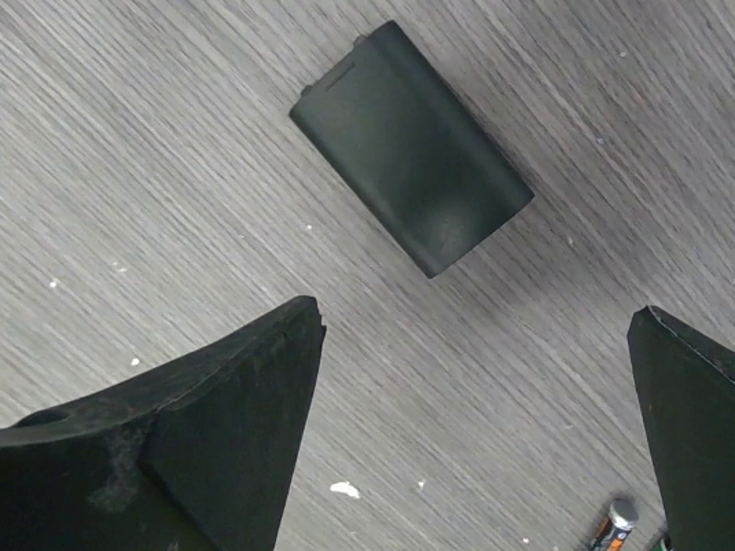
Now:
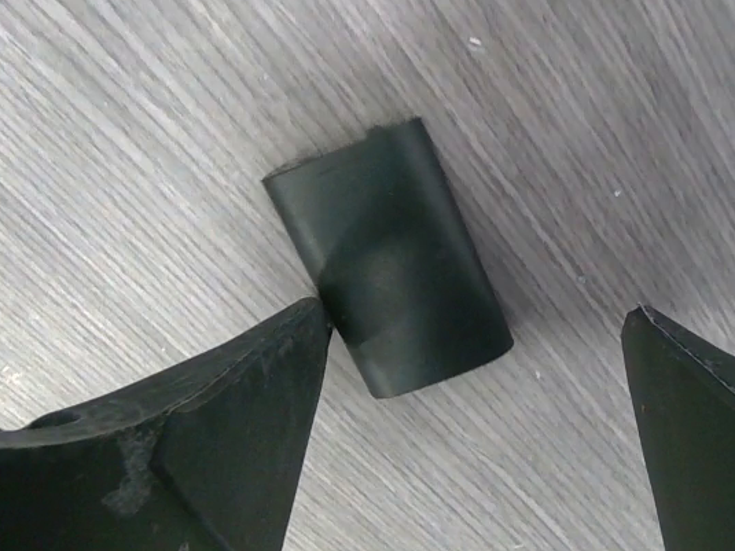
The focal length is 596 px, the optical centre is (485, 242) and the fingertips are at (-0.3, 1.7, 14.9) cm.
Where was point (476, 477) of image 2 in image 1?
[523, 353]
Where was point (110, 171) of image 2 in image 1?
[195, 73]
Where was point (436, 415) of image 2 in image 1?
[480, 287]
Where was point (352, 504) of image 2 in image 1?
[411, 387]
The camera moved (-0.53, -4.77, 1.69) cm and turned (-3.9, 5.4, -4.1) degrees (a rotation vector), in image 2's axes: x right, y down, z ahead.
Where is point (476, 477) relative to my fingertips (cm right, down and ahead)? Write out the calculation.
In image 1: (523, 353)
Lens distortion: small
Without the rotation = (523, 353) rotated by (3.9, -5.4, 4.1) degrees = (460, 312)
Shift in y = 312 − 477 = -165 px
Pixels from centre = 312 − 242 = 70 px
Depth = (focal length × move down − pixels from centre × move ahead) ÷ shift = (596 × (-4.77) − 70 × 1.69) ÷ (-165) = (-2842.92 − 118.3) ÷ (-165) = -2961.22 ÷ (-165) = 17.9 cm
Right of the camera = (x − centre x) × depth ÷ focal length = (476 − 485) × 17.9 ÷ 596 = -0.3 cm
Down from the camera = (y − centre y) × depth ÷ focal length = (477 − 242) × 17.9 ÷ 596 = 7.1 cm
From the fingertips = (right, down, depth) − fingertips = (-0.3, 7.1, 17.9) − (-0.3, 1.7, 14.9) = (0.0, 5.4, 3.0) cm
If I closed now, would that point be between the fingertips? no
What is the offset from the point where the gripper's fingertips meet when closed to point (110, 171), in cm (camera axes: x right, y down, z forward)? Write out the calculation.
In image 1: (195, 73)
Lens distortion: small
Without the rotation = (195, 73) rotated by (3.9, -5.4, 4.1) degrees = (130, -6)
Shift in y = -6 − 171 = -177 px
Pixels from centre = -6 − 242 = -248 px
Depth = (focal length × move down − pixels from centre × move ahead) ÷ shift = (596 × (-4.77) − (-248) × 1.69) ÷ (-177) = (-2842.92 − (-419.12)) ÷ (-177) = -2423.8 ÷ (-177) = 13.7 cm
Right of the camera = (x − centre x) × depth ÷ focal length = (110 − 485) × 13.7 ÷ 596 = -8.6 cm
Down from the camera = (y − centre y) × depth ÷ focal length = (171 − 242) × 13.7 ÷ 596 = -1.6 cm
From the fingertips = (right, down, depth) − fingertips = (-8.6, -1.6, 13.7) − (-0.3, 1.7, 14.9) = (-8.3, -3.3, -1.2) cm
If I closed now, would that point be between the fingertips? no
